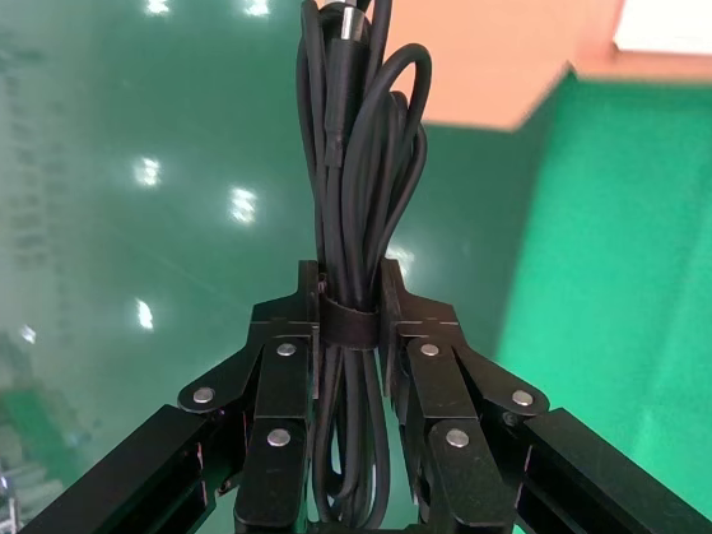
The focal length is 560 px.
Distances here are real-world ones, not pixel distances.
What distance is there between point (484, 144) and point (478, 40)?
8.4 cm

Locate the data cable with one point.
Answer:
[353,148]

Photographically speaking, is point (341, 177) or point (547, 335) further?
point (547, 335)

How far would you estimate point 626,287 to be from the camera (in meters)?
0.395

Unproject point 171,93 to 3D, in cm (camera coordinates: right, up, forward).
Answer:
(-24.8, 23.2, 72.5)

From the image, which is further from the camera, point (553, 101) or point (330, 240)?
point (553, 101)

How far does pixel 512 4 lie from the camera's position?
1.203ft

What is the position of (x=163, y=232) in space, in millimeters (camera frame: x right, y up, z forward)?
(-286, 51, 804)

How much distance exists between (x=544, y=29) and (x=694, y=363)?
0.238 metres

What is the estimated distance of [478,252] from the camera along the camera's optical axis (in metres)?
0.462

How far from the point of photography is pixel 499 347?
46.6cm

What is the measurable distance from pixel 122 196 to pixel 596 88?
0.731 m

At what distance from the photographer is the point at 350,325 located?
0.501 feet

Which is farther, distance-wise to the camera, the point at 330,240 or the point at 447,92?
the point at 447,92

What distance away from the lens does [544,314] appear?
43.6 centimetres

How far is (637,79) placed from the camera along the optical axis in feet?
1.188

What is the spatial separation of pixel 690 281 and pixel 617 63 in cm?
14.7

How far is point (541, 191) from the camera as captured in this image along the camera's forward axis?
0.419m
